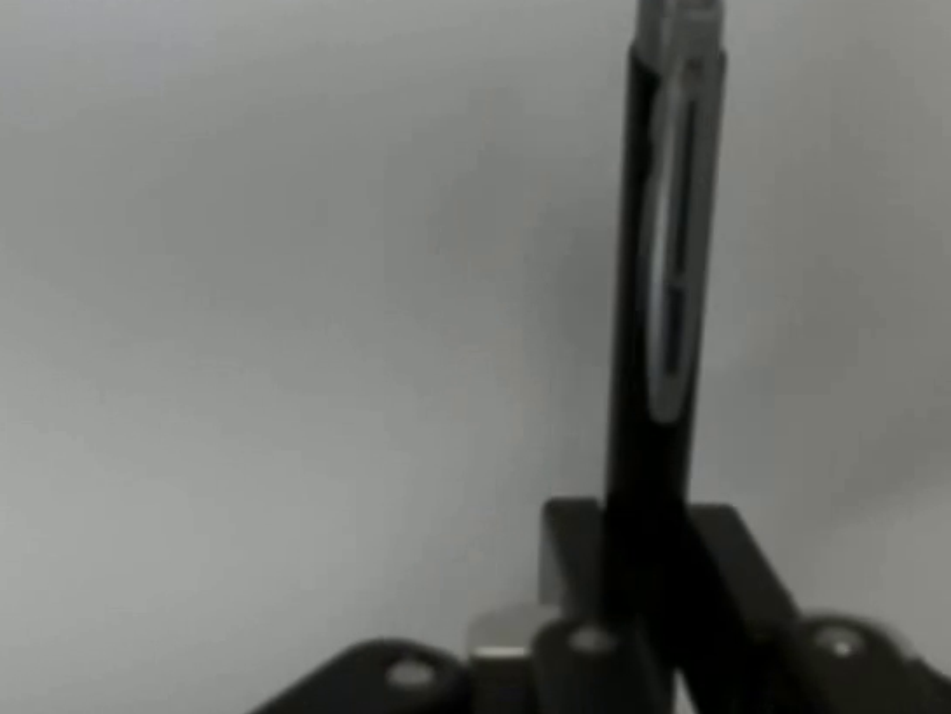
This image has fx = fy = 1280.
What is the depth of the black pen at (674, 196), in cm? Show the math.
Real size: about 1.0 cm
Endpoints: (622, 193), (712, 199)
Size in the image = sqrt((712 - 622)^2 + (199 - 193)^2) = 90 px
Depth = focal length * real size / size in the image = 1280 * 1.0 / 90 = 14.2 cm
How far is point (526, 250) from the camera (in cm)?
18.7
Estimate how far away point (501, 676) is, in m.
0.131
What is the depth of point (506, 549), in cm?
20.4
